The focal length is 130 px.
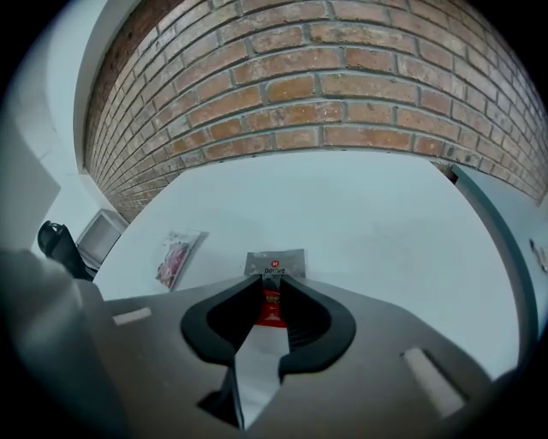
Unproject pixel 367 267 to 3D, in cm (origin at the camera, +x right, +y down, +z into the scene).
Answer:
(8.8, 4.8, 10.2)

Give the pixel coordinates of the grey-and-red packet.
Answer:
(275, 262)

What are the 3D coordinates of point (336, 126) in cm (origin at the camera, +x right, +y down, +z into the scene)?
(13.9, -20.4, 24.2)

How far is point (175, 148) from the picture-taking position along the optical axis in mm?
365

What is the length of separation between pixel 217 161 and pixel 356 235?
0.422m

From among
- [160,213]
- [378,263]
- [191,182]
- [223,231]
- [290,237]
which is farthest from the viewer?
[191,182]

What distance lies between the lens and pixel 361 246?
0.117m

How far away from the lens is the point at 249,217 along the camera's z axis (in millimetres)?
183

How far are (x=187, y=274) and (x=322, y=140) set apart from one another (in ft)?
1.209

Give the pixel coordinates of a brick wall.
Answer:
(342,87)

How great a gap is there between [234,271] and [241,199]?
0.127 metres

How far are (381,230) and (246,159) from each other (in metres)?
0.348

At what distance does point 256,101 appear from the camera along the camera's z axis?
0.237m

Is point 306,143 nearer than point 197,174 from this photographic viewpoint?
Yes

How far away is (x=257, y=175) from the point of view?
0.873 feet

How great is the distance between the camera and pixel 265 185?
9.10 inches

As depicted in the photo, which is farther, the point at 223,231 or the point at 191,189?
the point at 191,189

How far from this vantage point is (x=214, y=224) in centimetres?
18.9

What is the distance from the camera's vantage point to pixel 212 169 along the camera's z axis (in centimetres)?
35.7
